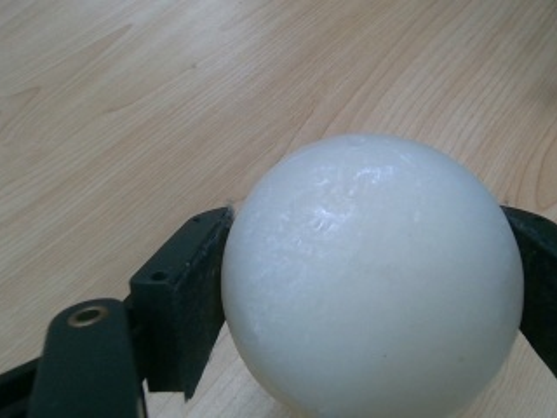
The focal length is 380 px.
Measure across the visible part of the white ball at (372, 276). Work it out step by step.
Real size ≈ 6.1 cm
Opposite edges: (223, 276), (521, 276)
Size in pixels = 521 - 223 = 298 px
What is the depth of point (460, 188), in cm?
7.7
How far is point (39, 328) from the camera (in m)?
0.167
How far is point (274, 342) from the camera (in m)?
0.069
